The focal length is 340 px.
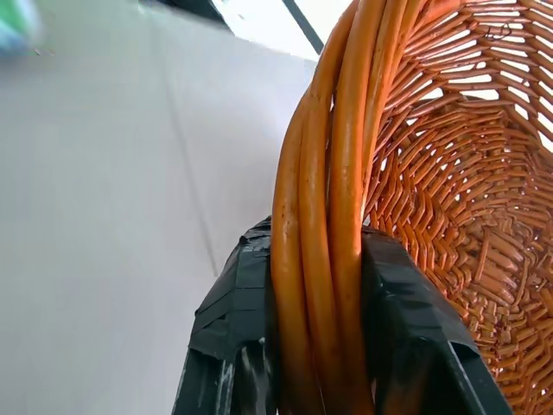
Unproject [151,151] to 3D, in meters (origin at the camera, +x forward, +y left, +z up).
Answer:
(0.331, 0.117, 0.054)

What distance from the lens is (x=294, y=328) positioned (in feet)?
0.216

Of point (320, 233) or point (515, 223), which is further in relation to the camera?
point (515, 223)

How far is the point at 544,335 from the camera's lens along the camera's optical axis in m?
0.185

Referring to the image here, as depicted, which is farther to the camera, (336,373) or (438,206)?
(438,206)

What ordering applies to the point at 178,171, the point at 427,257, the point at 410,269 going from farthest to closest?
1. the point at 178,171
2. the point at 427,257
3. the point at 410,269

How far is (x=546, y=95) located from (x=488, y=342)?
135 mm

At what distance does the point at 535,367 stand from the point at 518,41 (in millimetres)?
169

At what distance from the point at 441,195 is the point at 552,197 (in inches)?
2.53

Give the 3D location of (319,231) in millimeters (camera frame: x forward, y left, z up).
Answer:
(67, -9, -5)

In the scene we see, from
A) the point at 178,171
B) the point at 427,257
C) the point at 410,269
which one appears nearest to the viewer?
the point at 410,269

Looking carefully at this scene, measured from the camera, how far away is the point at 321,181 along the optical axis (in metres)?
0.069

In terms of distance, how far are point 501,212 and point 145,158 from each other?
28.7 centimetres

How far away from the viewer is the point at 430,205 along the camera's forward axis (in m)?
0.181

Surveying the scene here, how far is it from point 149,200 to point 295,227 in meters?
0.258

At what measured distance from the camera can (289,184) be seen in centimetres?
7.0

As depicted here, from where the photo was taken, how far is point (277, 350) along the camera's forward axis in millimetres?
64

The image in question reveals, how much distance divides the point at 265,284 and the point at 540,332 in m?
0.201

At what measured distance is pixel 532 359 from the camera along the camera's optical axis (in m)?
0.184

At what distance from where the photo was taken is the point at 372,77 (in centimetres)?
7.3

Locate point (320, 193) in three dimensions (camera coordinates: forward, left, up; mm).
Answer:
(68, -10, 3)

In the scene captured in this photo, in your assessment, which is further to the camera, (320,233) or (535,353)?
(535,353)

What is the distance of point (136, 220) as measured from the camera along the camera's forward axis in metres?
0.283
